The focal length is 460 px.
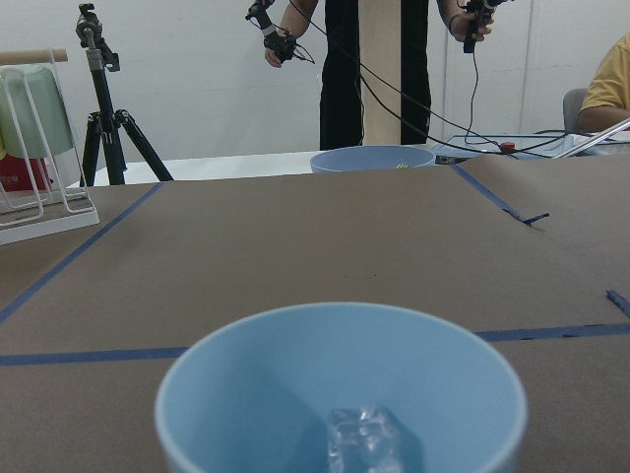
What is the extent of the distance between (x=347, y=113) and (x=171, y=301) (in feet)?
4.358

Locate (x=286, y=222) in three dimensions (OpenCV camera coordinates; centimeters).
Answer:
(-2.8, -1.7, 45.5)

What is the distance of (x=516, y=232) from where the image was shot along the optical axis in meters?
0.397

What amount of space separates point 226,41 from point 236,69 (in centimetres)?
13.5

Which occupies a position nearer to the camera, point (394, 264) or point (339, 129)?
point (394, 264)

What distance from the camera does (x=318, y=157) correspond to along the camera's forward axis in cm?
76.4

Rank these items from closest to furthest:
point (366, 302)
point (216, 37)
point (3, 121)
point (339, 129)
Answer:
point (366, 302) → point (3, 121) → point (339, 129) → point (216, 37)

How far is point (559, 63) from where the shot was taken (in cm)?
236.2

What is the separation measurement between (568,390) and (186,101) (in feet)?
7.974

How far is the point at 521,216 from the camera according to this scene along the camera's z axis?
43.1cm

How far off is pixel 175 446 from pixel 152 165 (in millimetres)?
773

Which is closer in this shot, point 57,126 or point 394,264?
point 394,264

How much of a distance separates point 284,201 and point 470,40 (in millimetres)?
1098

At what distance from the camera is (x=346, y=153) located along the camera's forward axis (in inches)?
31.70

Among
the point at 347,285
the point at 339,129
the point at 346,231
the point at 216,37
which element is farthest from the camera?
the point at 216,37

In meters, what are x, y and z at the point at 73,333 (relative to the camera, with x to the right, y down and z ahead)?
(-0.154, 0.060, 0.290)

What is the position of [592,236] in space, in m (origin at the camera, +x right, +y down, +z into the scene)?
(0.229, -0.003, 0.378)

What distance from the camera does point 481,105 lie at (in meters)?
2.439

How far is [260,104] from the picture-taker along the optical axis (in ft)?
7.879

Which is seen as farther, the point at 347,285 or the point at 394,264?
the point at 394,264

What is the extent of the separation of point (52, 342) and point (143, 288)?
0.074 metres

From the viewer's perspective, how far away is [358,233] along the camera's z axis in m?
0.417

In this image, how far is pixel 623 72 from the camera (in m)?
1.411
